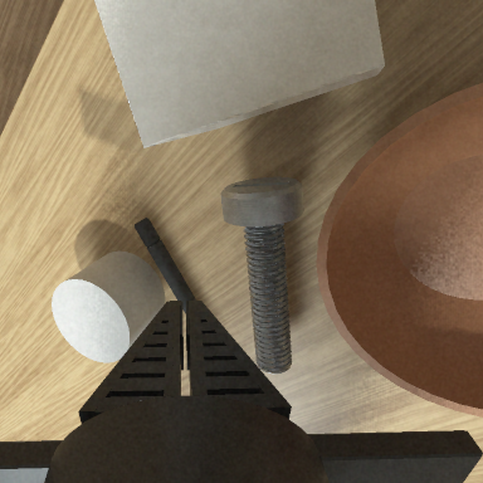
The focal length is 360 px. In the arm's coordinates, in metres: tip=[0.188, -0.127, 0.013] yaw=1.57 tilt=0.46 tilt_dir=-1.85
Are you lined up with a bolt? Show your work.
Bolt: pixel (267, 259)
Where the gripper would land: (231, 259)
Gap right in the picture ≈ 0.021 m
Gap up in the picture ≈ 0.013 m
Picture right, in the arm's axes = (cos(yaw), sin(yaw)) = (cos(1.57), sin(1.57)) = (0.001, 1.000)
Picture up, in the arm's axes = (-sin(yaw), cos(yaw)) = (-1.000, 0.001)
Move = gap right * picture right + gap up * picture up = 0.021 * (0.001, 1.000) + 0.013 * (-1.000, 0.001) = (-0.013, 0.021) m
New position = tip + move = (0.188, -0.127) + (-0.013, 0.021) = (0.175, -0.106) m
Length of the move = sqrt((-0.013)^2 + 0.021^2) = 0.025 m
Lined up (within 0.02 m)? 0.025 >= 0.02, so no
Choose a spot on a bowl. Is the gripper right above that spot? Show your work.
Bowl: pixel (430, 253)
Where the gripper would land: (231, 259)
Gap right in the picture ≈ 0.076 m
Gap up in the picture ≈ 0.018 m
Picture right, in the arm's axes = (cos(yaw), sin(yaw)) = (cos(1.57), sin(1.57)) = (0.001, 1.000)
Picture up, in the arm's axes = (-sin(yaw), cos(yaw)) = (-1.000, 0.001)
Move = gap right * picture right + gap up * picture up = 0.076 * (0.001, 1.000) + 0.018 * (-1.000, 0.001) = (-0.018, 0.076) m
New position = tip + move = (0.188, -0.127) + (-0.018, 0.076) = (0.170, -0.051) m
Length of the move = sqrt((-0.018)^2 + 0.076^2) = 0.078 m
Lined up (within 0.02 m)? 0.078 >= 0.02, so no
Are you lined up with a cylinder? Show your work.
Cylinder: pixel (107, 305)
Where the gripper would land: (231, 259)
Gap right in the picture ≈ -0.047 m
Gap up in the picture ≈ -0.018 m
Picture right, in the arm's axes = (cos(yaw), sin(yaw)) = (cos(1.57), sin(1.57)) = (0.001, 1.000)
Picture up, in the arm's axes = (-sin(yaw), cos(yaw)) = (-1.000, 0.001)
Move = gap right * picture right + gap up * picture up = -0.047 * (0.001, 1.000) + (-0.018) * (-1.000, 0.001) = (0.018, -0.047) m
New position = tip + move = (0.188, -0.127) + (0.018, -0.047) = (0.206, -0.174) m
Length of the move = sqrt(0.018^2 + (-0.047)^2) = 0.050 m
Lined up (within 0.02 m)? 0.050 >= 0.02, so no
